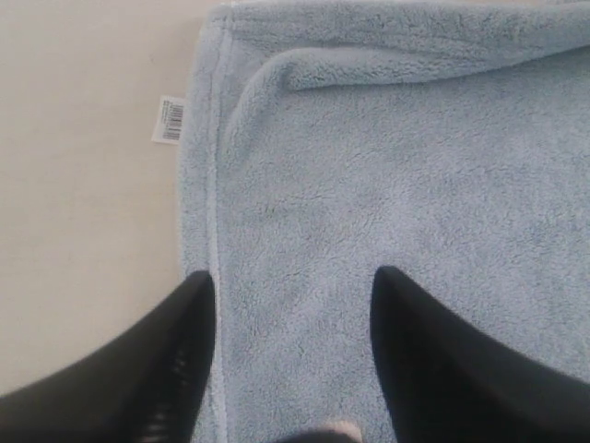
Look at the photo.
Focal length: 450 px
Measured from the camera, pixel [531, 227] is 8.4 inches away.
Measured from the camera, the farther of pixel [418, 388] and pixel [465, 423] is pixel [418, 388].
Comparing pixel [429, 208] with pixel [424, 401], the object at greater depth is pixel [429, 208].
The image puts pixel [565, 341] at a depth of 7.8 inches.
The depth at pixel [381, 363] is 4.4 inches.
